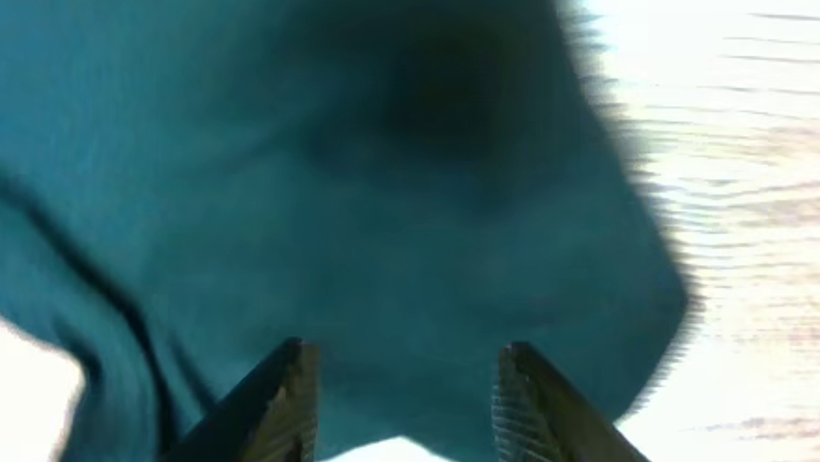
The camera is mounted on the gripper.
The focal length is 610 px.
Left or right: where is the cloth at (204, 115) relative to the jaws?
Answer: left
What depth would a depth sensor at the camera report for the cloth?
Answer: approx. 198 mm
